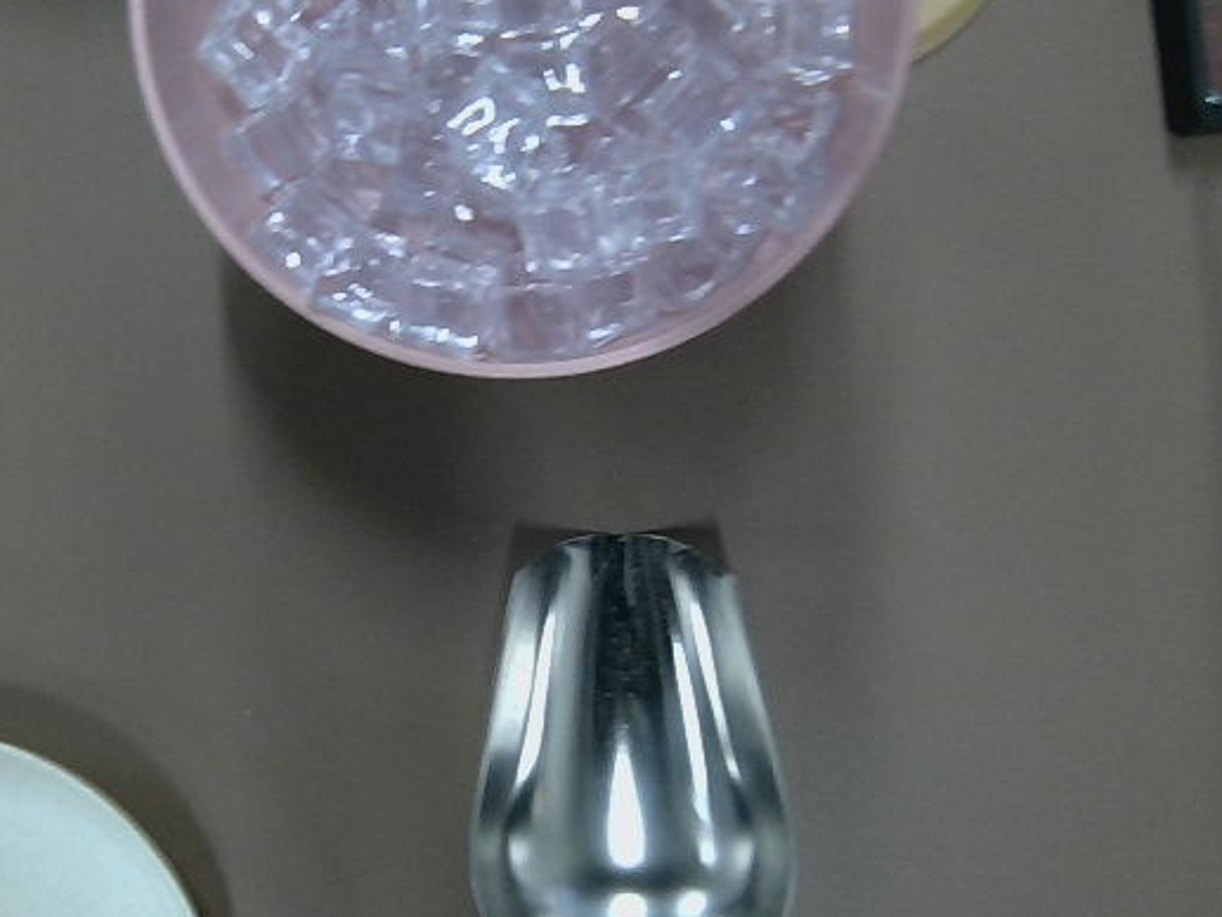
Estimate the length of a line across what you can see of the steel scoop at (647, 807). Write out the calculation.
True size: about 9.7 cm
Endpoints: (476, 807), (788, 807)
Size in pixels = 788 - 476 = 312 px
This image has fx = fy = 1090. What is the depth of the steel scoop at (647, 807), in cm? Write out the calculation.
Distance = focal length * true size / size in pixels = 1090 * 9.7 / 312 = 33.9 cm
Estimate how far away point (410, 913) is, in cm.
37.5
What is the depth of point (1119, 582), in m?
0.36
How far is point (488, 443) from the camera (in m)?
0.37
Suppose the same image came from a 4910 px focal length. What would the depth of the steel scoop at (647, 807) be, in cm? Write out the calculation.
Distance = focal length * true size / size in pixels = 4910 * 9.7 / 312 = 152.7 cm
